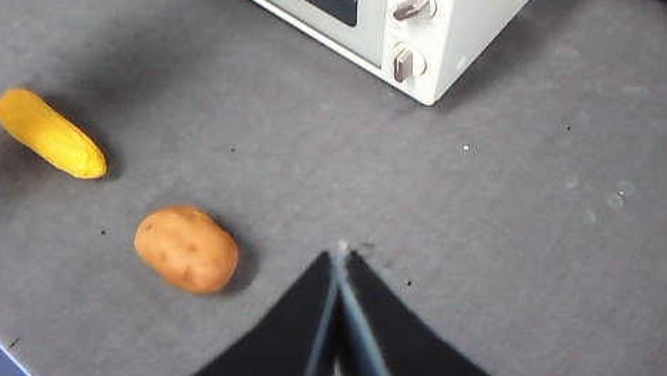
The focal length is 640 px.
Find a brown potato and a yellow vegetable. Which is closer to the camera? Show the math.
Brown potato: pixel (179, 240), depth ≈ 52.6 cm
Yellow vegetable: pixel (26, 116), depth ≈ 61.5 cm
Compare the depths: 52.6 < 61.5
Closer: brown potato
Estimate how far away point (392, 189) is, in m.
0.617
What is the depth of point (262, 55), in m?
0.708
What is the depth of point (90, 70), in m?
0.690
